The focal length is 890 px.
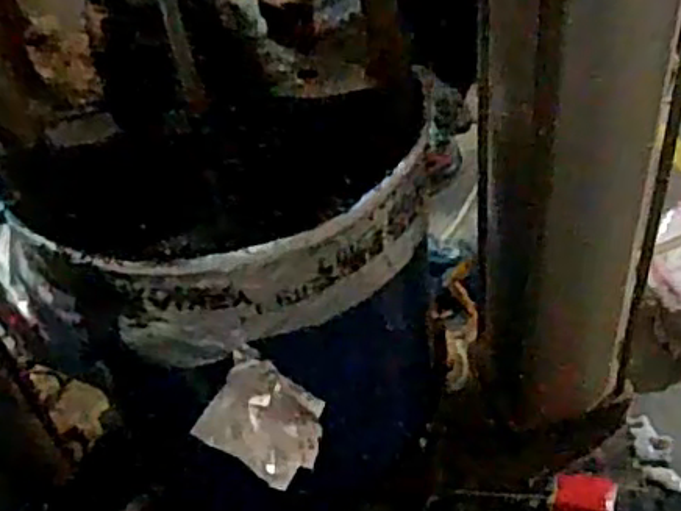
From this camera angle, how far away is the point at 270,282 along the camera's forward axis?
0.538 metres

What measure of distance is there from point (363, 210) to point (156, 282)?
0.414 ft

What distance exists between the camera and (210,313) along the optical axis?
1.787 ft

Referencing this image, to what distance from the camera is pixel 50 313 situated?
0.589m

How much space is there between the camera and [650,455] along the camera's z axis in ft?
2.739

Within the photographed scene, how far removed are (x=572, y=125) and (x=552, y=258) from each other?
0.141m

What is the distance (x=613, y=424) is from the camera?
0.858m

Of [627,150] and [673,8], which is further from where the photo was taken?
[627,150]

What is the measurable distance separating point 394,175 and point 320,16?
110 mm

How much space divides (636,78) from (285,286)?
278mm

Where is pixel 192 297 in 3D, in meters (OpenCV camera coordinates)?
(-0.085, 0.026, 0.537)

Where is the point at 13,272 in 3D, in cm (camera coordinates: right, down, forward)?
(-20.9, 1.3, 61.0)

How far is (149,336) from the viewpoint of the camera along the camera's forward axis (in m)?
0.560

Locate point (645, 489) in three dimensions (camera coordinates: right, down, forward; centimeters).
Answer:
(29.2, 22.4, 80.6)

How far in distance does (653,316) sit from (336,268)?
0.708 metres

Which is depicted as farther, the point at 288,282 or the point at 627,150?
the point at 627,150

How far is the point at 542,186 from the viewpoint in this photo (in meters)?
0.649

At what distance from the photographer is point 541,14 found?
21.86 inches

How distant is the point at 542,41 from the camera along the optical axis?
1.851 ft

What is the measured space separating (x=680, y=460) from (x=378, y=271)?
63.6cm
